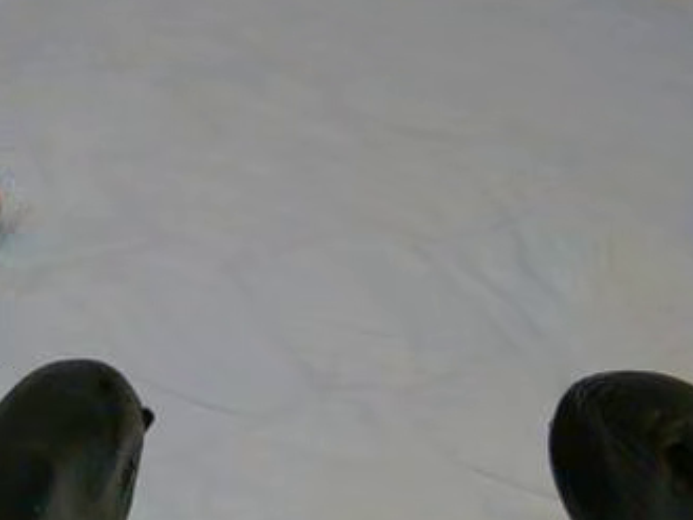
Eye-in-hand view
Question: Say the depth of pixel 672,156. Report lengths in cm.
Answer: 62.9 cm

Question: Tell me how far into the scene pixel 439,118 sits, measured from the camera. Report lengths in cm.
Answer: 60.4 cm

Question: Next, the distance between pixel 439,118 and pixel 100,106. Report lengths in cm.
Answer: 23.0 cm

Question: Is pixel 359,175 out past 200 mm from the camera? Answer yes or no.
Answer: yes

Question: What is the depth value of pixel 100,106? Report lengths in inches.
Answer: 20.3 in

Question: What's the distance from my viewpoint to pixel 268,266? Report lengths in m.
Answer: 0.413 m

